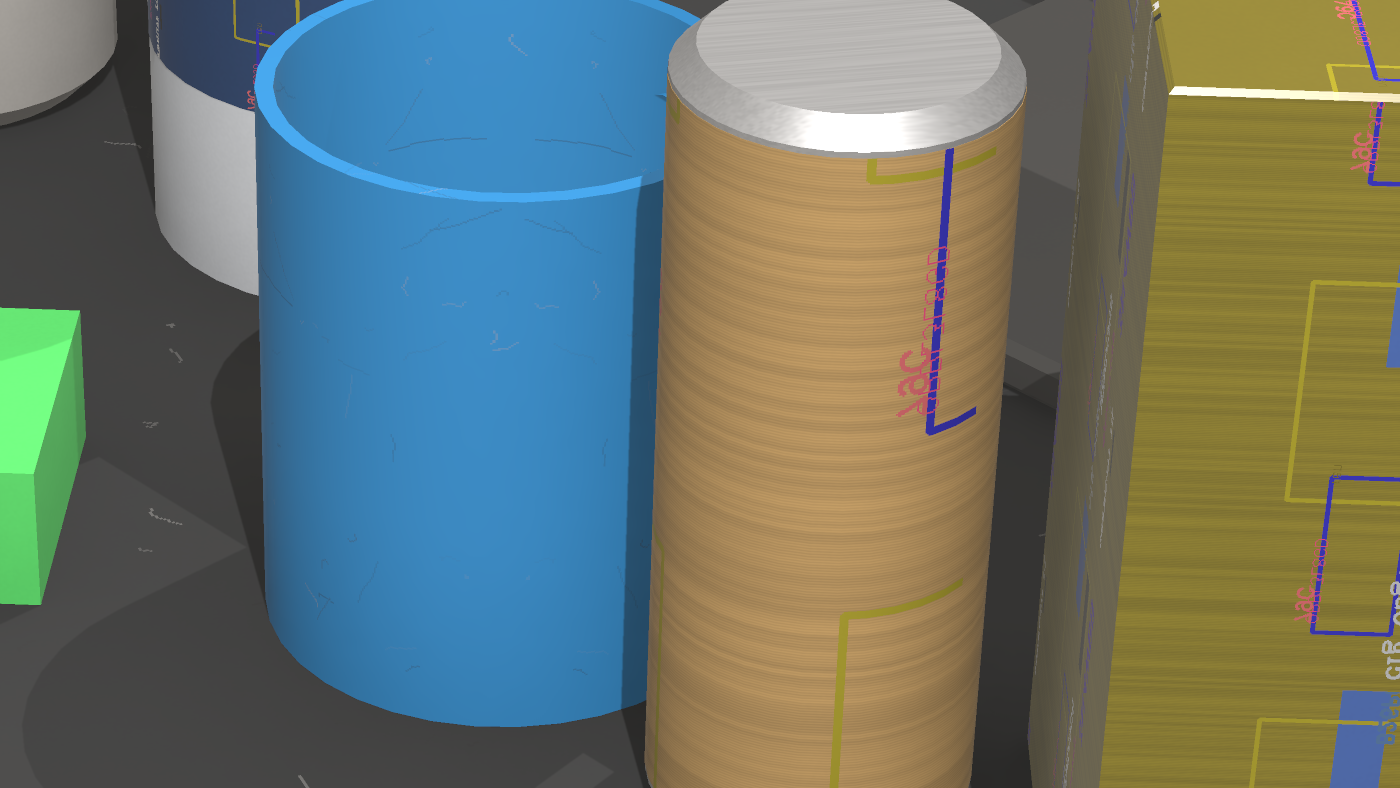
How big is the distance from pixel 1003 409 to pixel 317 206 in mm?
178

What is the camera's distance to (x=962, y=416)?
2.095ft

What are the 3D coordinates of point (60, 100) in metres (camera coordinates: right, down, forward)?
(-0.134, -0.061, 0.893)

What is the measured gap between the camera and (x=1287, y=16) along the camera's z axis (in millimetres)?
558

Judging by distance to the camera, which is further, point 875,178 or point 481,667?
point 481,667

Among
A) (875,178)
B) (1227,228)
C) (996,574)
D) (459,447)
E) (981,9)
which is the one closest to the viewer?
(1227,228)

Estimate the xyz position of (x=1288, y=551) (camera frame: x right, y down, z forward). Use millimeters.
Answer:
(79, 21, 574)

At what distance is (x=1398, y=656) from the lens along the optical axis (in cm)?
58.2

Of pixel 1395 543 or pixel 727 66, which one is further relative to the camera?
pixel 727 66

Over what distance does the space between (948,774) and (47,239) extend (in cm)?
25.6

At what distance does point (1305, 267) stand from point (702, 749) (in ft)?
0.517

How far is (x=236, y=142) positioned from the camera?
32.04 inches

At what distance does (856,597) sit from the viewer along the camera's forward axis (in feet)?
2.119

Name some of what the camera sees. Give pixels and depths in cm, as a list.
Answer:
- can (828,391): 62.7 cm

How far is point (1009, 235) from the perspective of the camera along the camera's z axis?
0.633 meters

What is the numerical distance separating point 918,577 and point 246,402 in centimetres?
18.9

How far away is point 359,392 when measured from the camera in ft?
2.236

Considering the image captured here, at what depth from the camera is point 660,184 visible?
66.5 centimetres
